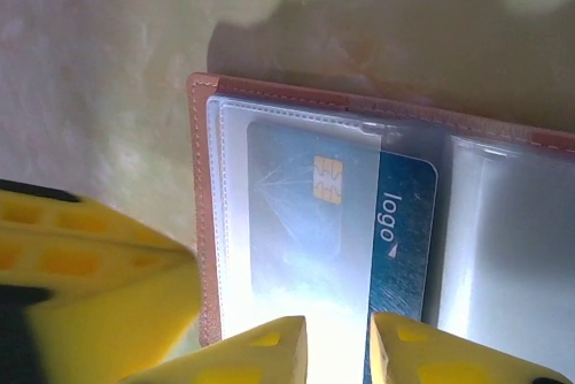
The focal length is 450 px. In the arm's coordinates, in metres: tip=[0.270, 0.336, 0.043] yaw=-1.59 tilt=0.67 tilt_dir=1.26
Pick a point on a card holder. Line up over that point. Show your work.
Card holder: pixel (558, 235)
Spot straight below the gripper: (386, 294)
Offset right in the picture ≈ 0.036 m
Offset up in the picture ≈ 0.023 m
Picture right, in the arm's axes = (cos(yaw), sin(yaw)) = (cos(-1.59), sin(-1.59)) = (-0.019, -1.000)
Picture up, in the arm's axes = (-sin(yaw), cos(yaw)) = (1.000, -0.019)
Move = offset right * picture right + offset up * picture up = 0.036 * (-0.019, -1.000) + 0.023 * (1.000, -0.019) = (0.022, -0.036) m
Target = tip + move = (0.270, 0.336) + (0.022, -0.036) = (0.292, 0.300) m
Distance to move = sqrt(0.022^2 + (-0.036)^2) = 0.042 m
Lined up already (within 0.02 m)? 0.042 >= 0.02, so no
